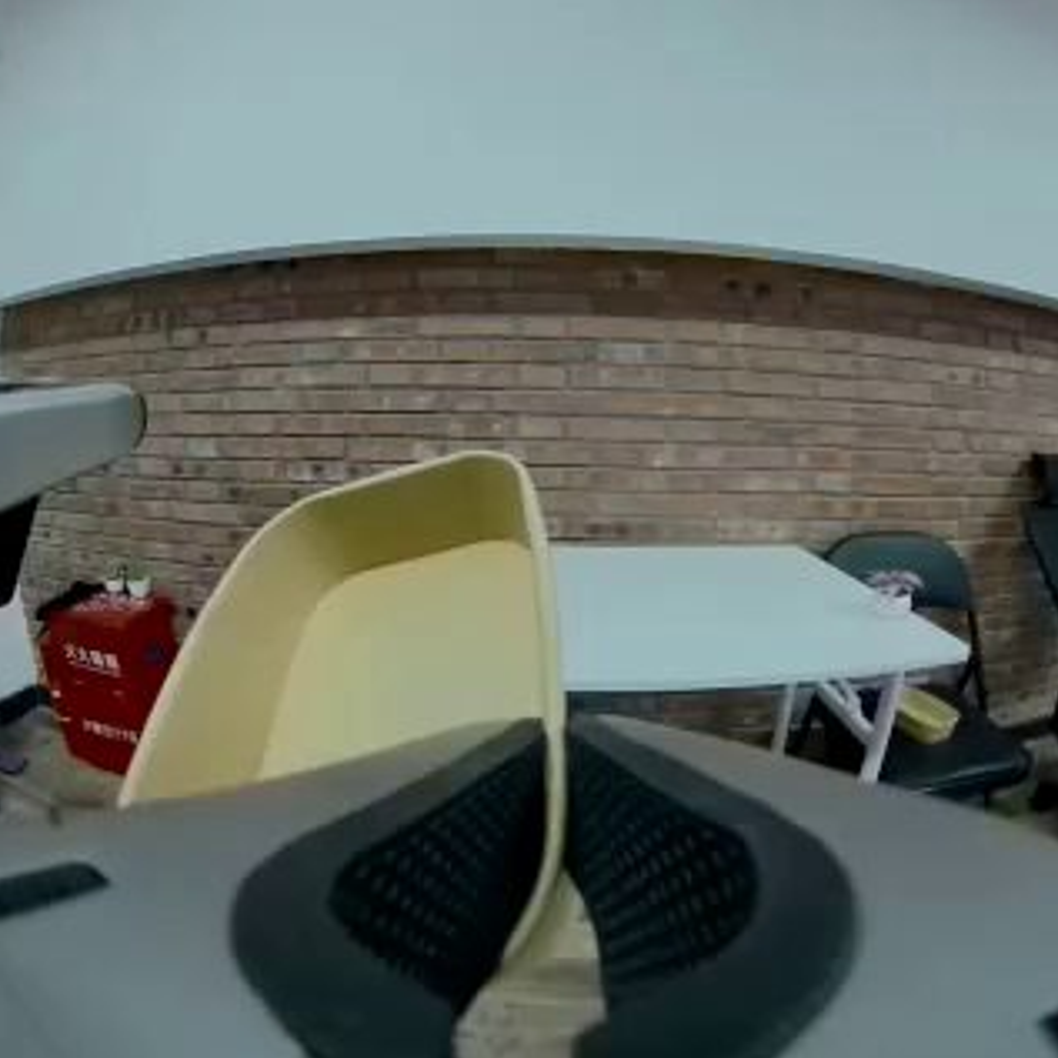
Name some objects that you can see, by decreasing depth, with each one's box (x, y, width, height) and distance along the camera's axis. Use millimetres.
- black office chair: [794, 534, 237, 267]; 771 mm
- white folding table: [554, 544, 414, 237]; 763 mm

